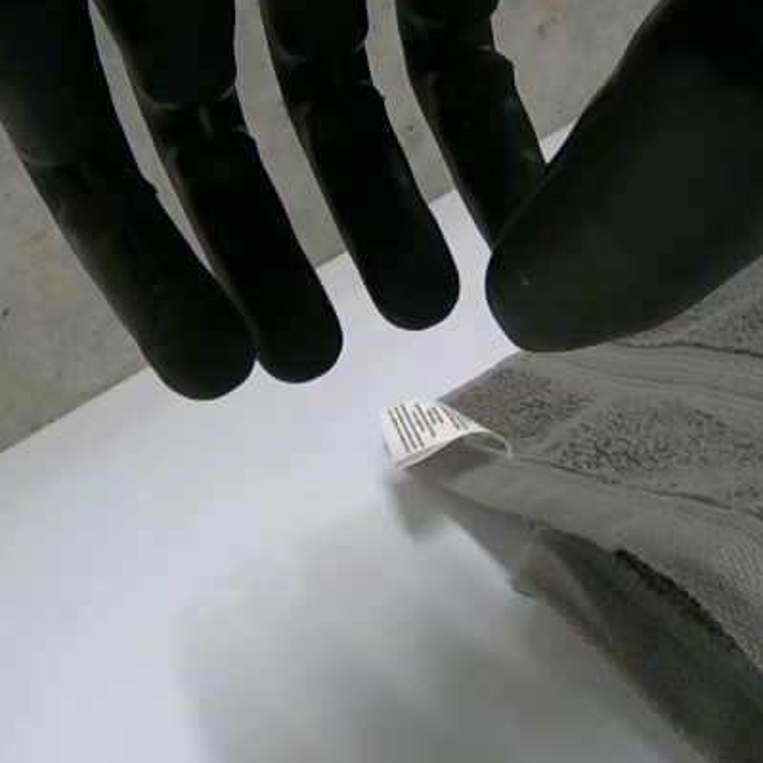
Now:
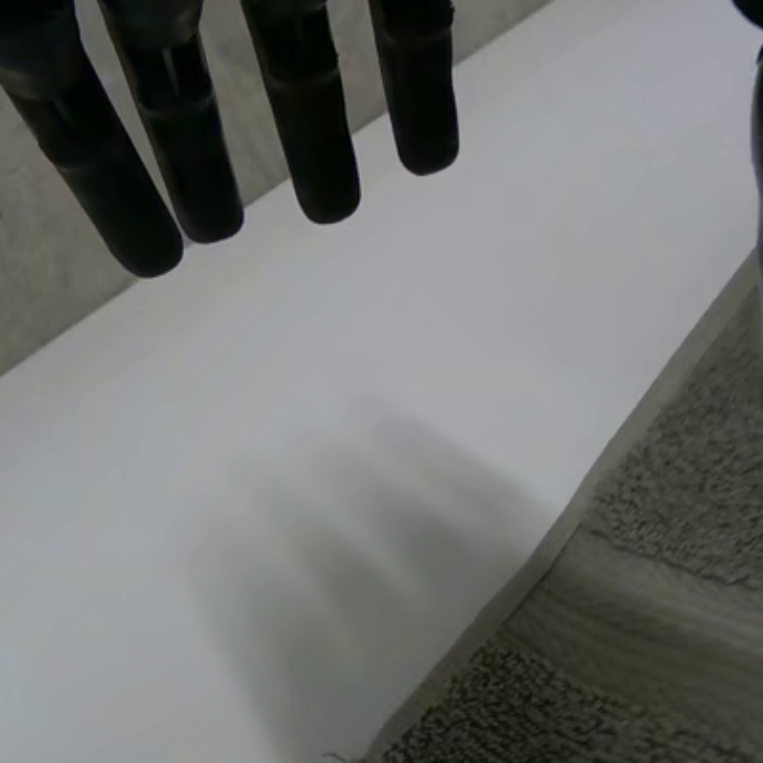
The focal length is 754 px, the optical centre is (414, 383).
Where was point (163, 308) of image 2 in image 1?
[143, 402]
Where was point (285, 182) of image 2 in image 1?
hidden
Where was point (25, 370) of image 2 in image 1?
[11, 453]
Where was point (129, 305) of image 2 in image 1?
[119, 400]
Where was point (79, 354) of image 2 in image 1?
[61, 441]
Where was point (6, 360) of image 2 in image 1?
out of view
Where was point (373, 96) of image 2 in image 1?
hidden
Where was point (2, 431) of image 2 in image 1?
out of view
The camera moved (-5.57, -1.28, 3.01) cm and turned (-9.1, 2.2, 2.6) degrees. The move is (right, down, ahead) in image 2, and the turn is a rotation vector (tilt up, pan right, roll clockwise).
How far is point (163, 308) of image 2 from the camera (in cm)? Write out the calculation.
Same point in image 1: (143, 402)
Lens distortion: small
Without the rotation = (143, 402) rotated by (9.1, -2.2, -2.6) degrees = (106, 294)
Parallax in x = 106 - 163 = -57 px
Pixels from centre = 106 - 414 = -308 px
Depth = (focal length * move right - pixels from centre * move ahead) / parallax = (754 * (-5.57) - (-308) * 3.01) / (-57) = (-4199.78 - (-927.08)) / (-57) = -3272.7 / (-57) = 57.4 cm
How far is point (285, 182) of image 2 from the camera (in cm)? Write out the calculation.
Same point in image 1: hidden, so can't triangulate
Estimated depth ~ 65.6 cm
